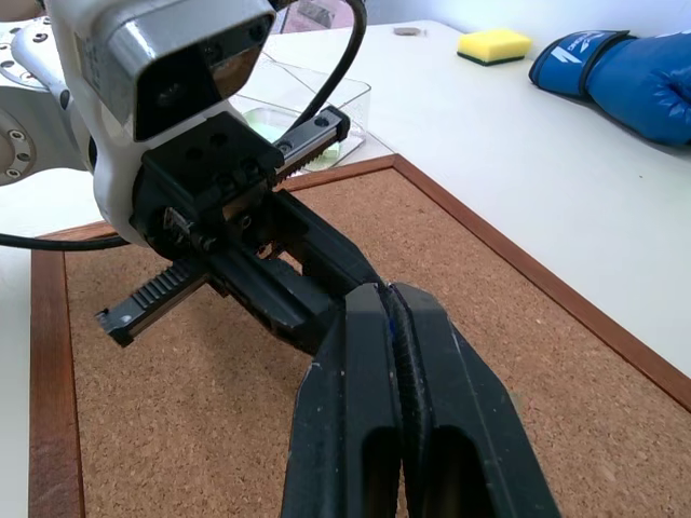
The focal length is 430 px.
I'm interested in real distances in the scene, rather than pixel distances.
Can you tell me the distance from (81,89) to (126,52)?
0.133ft

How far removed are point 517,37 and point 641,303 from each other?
538 millimetres

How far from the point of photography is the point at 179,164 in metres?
0.14

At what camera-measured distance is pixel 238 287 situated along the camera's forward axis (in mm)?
134

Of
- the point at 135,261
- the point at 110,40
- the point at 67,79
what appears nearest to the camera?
the point at 110,40

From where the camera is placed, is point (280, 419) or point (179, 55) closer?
point (179, 55)

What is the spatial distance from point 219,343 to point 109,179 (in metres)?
0.11

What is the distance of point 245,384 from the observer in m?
0.20

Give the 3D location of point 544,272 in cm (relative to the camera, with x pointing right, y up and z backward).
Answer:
(13.3, -1.0, -27.4)

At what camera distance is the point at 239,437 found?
0.604ft

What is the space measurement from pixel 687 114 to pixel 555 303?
1.021 feet

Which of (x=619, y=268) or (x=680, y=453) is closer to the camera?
(x=680, y=453)

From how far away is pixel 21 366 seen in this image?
0.711ft

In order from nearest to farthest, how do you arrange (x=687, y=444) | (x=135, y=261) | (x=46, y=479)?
(x=46, y=479), (x=687, y=444), (x=135, y=261)

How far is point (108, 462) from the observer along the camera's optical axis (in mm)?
174

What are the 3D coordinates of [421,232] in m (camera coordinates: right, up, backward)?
(0.059, 0.018, -0.302)

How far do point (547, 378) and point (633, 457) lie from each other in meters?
0.05

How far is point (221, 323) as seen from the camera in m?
0.23

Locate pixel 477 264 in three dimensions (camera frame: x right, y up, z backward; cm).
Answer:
(9.1, -0.5, -27.9)

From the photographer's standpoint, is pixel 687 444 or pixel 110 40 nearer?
pixel 110 40

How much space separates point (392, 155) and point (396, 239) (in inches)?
4.60

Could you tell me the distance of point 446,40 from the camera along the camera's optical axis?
0.74 meters

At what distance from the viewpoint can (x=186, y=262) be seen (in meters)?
0.16
